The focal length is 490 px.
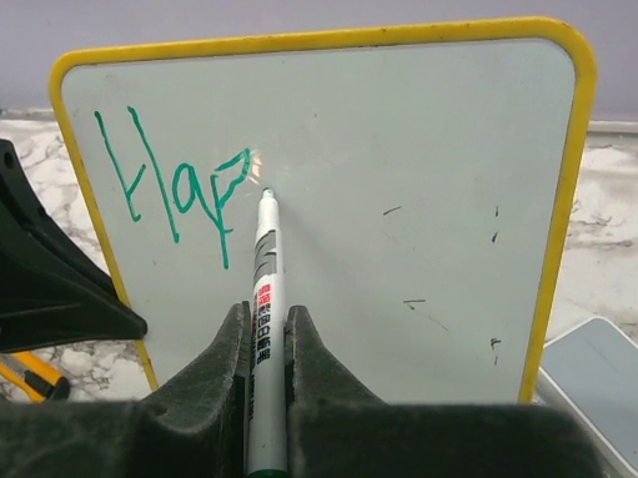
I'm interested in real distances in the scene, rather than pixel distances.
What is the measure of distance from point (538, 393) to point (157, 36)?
569 millimetres

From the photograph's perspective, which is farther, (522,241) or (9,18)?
(9,18)

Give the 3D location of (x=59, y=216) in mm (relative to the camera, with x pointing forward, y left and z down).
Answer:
(579, 316, -27)

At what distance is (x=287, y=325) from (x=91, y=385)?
37.4 cm

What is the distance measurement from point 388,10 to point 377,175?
37.7cm

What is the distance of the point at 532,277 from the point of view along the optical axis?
0.20 m

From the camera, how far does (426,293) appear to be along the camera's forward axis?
216 mm

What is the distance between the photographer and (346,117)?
0.19 meters

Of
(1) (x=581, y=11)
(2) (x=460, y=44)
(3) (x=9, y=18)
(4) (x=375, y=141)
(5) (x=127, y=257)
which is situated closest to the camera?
(2) (x=460, y=44)

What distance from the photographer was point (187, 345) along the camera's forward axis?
26.7cm

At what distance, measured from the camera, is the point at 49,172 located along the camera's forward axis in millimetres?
637

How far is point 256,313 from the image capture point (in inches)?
5.44

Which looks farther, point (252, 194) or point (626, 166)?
point (626, 166)

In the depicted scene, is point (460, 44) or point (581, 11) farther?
point (581, 11)

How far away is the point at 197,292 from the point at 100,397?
248mm

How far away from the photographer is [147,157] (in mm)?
212

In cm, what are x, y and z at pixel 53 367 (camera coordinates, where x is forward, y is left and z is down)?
(44.8, 25.3, 12.2)

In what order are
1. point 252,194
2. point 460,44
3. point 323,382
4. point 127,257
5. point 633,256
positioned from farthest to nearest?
point 633,256 > point 127,257 > point 252,194 > point 460,44 > point 323,382

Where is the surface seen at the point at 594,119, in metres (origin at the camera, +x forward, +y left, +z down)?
(0.543, -0.299, -0.129)

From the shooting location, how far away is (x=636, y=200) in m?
0.46

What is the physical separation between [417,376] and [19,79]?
2.528 ft

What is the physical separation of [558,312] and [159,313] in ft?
1.05

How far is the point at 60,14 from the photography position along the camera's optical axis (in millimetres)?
614
